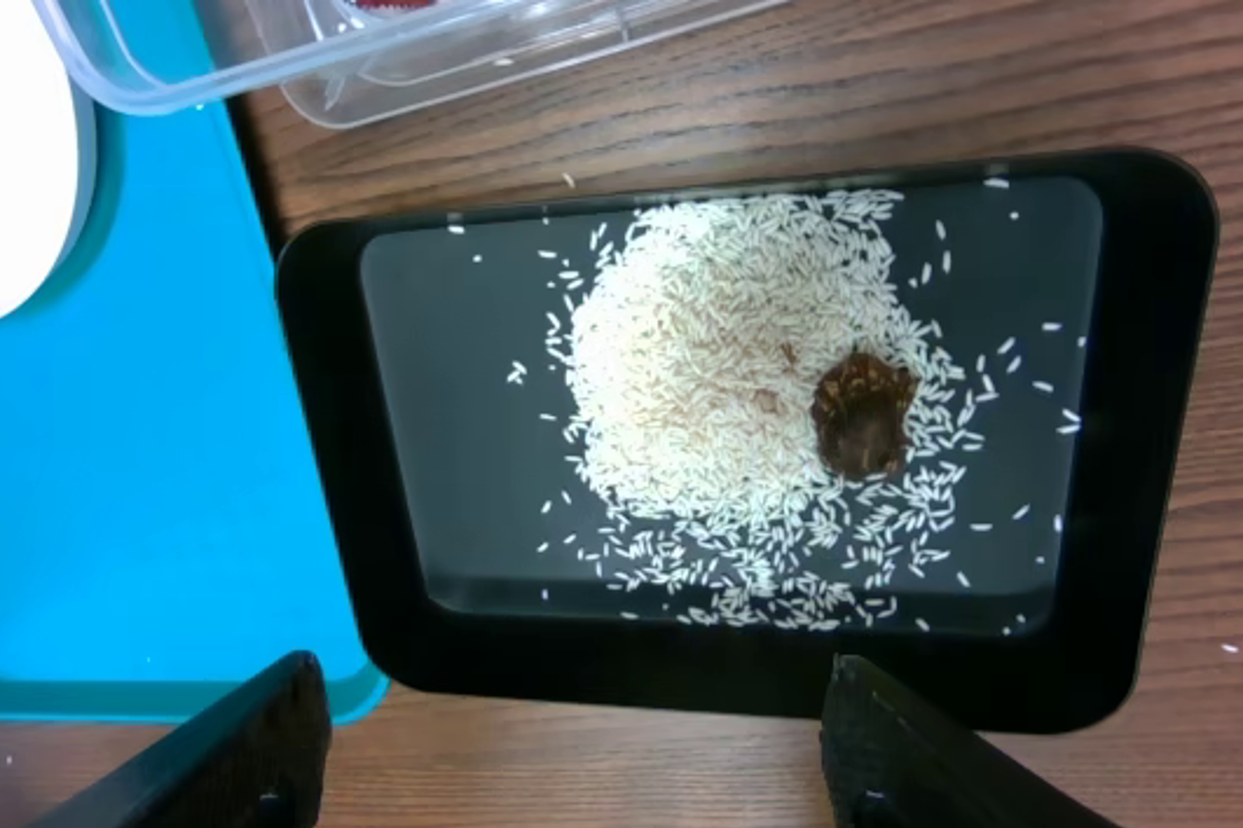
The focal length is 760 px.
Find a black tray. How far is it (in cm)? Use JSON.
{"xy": [492, 621], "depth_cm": 33.0}
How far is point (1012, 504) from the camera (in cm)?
26.2
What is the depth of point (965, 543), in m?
0.27
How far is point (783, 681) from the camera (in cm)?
29.1
